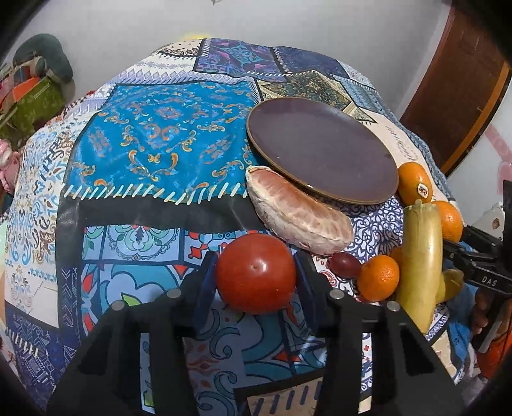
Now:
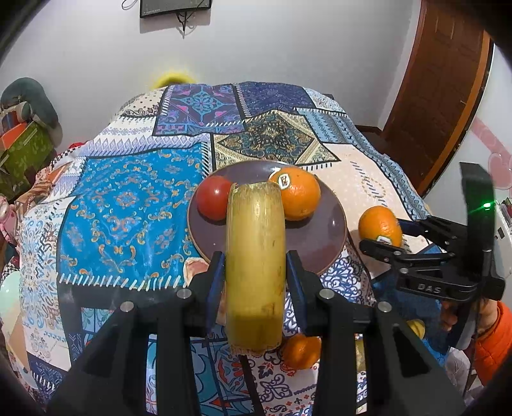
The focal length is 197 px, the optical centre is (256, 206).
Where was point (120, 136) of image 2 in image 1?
[157, 69]
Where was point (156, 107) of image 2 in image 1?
[196, 49]
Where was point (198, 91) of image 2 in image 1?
[236, 44]
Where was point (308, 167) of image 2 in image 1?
hidden
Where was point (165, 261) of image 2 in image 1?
[219, 169]
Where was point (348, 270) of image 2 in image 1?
[399, 210]
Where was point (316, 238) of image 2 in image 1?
[372, 173]
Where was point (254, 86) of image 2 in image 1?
[290, 50]
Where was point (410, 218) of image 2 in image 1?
[437, 186]
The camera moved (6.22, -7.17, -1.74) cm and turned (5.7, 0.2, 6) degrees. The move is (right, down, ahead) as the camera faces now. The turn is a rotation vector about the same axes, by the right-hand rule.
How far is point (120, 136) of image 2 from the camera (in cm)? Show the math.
Match in image 1: (157, 69)
Lens distortion: too large to triangulate
Estimated depth ≈ 31.9 cm
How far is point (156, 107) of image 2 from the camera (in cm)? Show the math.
Match in image 1: (196, 49)
Lens distortion: too large to triangulate
Estimated depth ≈ 37.4 cm
